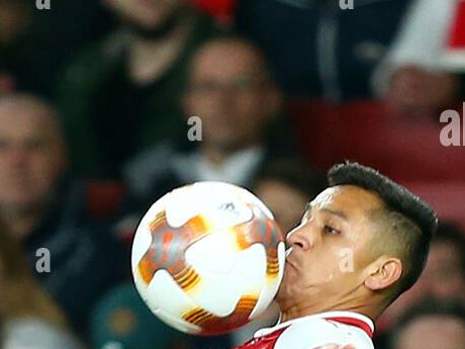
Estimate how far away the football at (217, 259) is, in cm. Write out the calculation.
Opposite edges: (206, 181), (206, 336)
True size ~ 29.7 cm
Size in pixels = 336 - 181 = 155 px
Focal length ~ 4790 px
Depth = focal length * true size / size in pixels = 4790 * 29.7 / 155 = 917.8 cm
